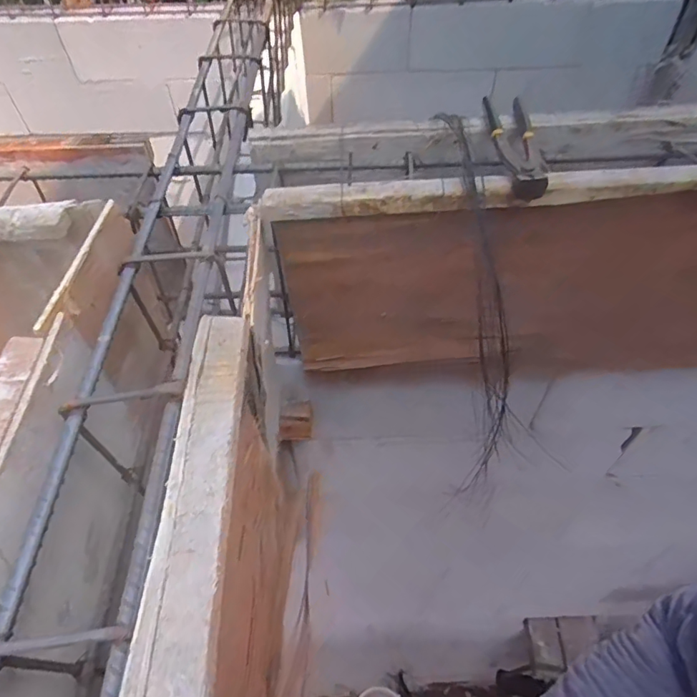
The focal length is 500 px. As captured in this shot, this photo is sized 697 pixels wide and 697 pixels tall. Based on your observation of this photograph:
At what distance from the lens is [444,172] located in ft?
1.89

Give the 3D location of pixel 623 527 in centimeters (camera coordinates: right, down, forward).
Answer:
(69.3, 45.2, 126.3)

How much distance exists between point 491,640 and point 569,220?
226.0 centimetres

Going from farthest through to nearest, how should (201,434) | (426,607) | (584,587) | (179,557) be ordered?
(426,607) → (584,587) → (201,434) → (179,557)

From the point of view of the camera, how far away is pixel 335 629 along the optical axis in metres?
2.12

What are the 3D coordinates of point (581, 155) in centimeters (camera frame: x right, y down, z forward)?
(26.6, -22.0, 57.3)

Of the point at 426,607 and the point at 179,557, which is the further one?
the point at 426,607

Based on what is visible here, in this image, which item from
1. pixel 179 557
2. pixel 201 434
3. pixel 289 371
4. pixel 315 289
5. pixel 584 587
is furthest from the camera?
pixel 584 587

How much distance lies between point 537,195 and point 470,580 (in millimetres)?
1641

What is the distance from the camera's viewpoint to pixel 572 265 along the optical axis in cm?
58.0

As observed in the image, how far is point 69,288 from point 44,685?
28.0 cm

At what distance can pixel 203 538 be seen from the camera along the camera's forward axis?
0.27 meters

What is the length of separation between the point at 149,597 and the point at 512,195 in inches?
16.76

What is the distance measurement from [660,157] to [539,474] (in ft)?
2.18

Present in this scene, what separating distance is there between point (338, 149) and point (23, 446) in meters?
0.43

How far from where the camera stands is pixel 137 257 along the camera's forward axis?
1.480 feet

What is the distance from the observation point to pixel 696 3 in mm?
1530

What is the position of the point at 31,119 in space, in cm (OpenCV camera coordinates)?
(-129.7, -93.8, 205.1)

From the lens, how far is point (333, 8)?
1818mm

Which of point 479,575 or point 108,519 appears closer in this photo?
point 108,519

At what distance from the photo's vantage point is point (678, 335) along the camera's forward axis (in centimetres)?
67.5

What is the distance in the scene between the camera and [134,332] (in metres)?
0.53

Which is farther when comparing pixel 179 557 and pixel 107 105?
pixel 107 105
